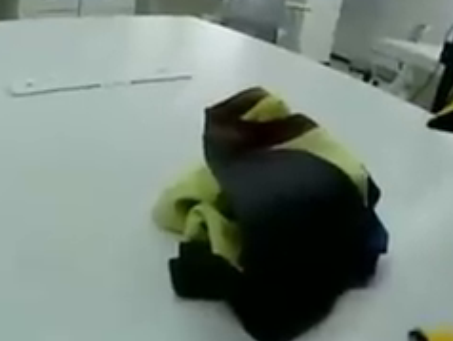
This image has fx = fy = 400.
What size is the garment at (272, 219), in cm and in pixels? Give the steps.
Real span ≈ 12.7 cm
Endpoints: (226, 300), (325, 130)
Span in the image = √((325 − 226)² + (300 − 130)²) = 197 px
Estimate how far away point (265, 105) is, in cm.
28.1
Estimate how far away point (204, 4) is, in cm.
296.6
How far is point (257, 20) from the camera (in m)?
2.818
